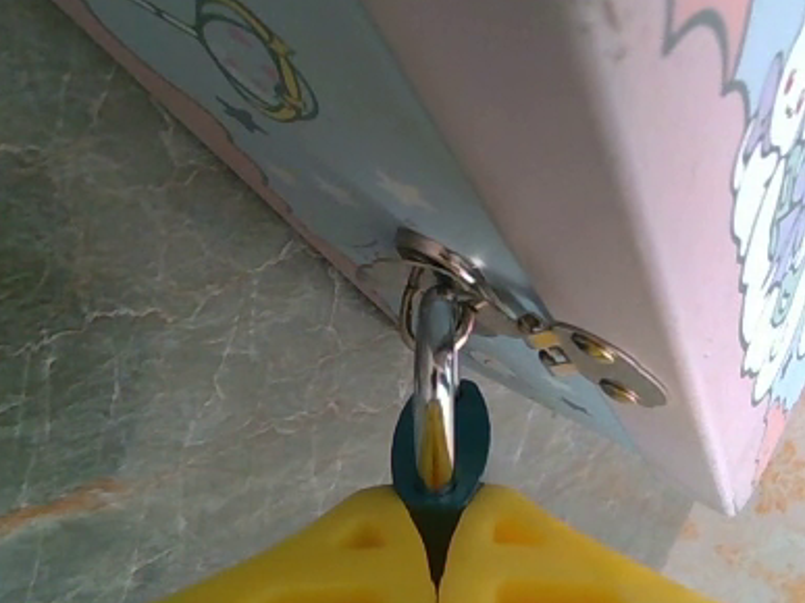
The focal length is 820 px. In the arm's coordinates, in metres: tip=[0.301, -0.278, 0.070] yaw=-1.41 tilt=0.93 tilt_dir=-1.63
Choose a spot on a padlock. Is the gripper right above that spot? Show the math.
Padlock: at (464, 456)
Spot straight below the gripper: (129, 336)
Offset right in the image ~ 0.006 m
Offset up in the image ~ 0.008 m (as if seen from straight overhead; perspective puts the point's pixel below the landing spot)
Image right, in the arm's axes = (cos(yaw), sin(yaw)) = (cos(-1.41), sin(-1.41)) = (0.160, -0.987)
Image up, in the arm's axes = (-sin(yaw), cos(yaw)) = (0.987, 0.160)
Move = offset right * image right + offset up * image up = 0.006 * (0.160, -0.987) + 0.008 * (0.987, 0.160) = (0.009, -0.005) m
Target = tip + move = (0.301, -0.278) + (0.009, -0.005) = (0.310, -0.283) m
Distance to move = sqrt(0.009**2 + (-0.005)**2) = 0.010 m
Lined up (within 0.02 m)? 0.010 < 0.02, so yes
